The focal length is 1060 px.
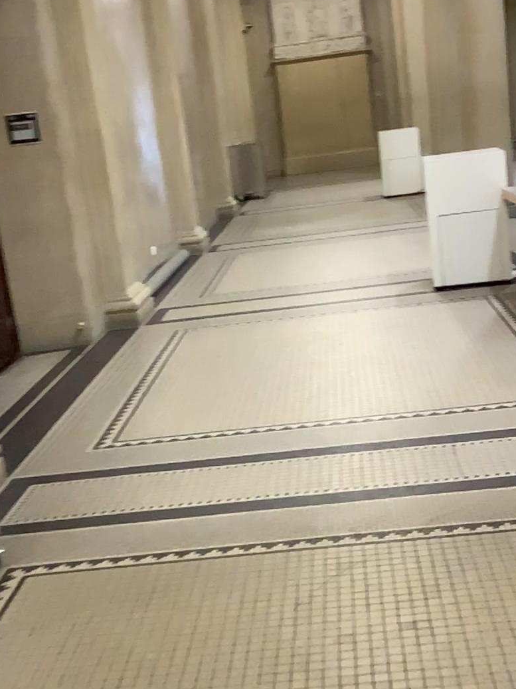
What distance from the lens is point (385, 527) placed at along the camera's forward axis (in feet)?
12.4

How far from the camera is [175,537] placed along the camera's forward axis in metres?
3.95

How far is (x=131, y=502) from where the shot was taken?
4361mm

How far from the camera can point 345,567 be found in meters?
3.52

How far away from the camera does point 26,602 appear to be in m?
3.56

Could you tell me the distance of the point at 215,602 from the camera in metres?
3.39

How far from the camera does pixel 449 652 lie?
289 centimetres
